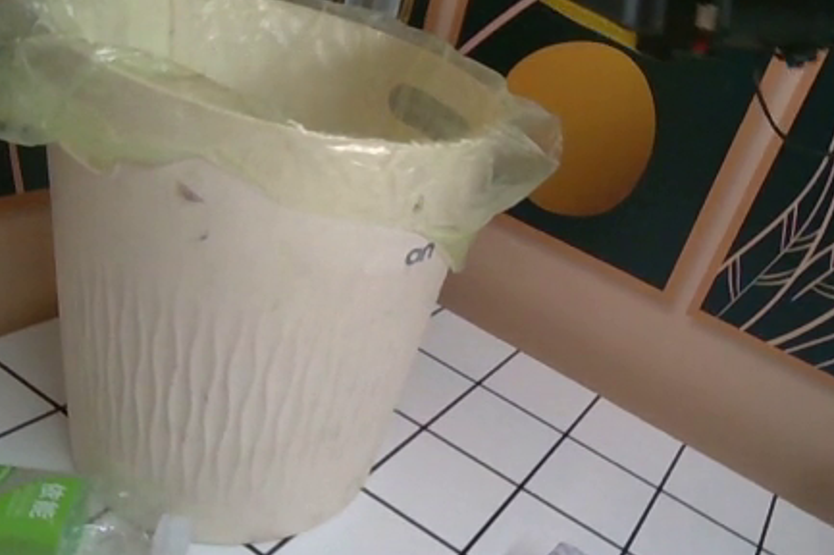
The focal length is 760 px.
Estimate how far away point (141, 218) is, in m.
0.37
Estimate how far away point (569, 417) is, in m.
0.76
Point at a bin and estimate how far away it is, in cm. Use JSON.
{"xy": [280, 164], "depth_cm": 34.4}
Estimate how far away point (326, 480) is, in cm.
50.9
